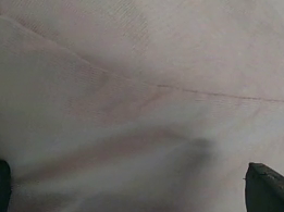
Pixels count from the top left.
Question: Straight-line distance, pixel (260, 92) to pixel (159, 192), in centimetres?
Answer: 5.8 centimetres

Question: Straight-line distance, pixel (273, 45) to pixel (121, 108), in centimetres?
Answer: 6.4 centimetres

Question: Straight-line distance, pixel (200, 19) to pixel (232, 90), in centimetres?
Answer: 3.2 centimetres

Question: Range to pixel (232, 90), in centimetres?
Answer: 16.8 centimetres

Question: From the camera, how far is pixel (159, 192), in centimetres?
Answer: 17.5 centimetres

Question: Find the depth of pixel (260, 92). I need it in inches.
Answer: 6.8 inches

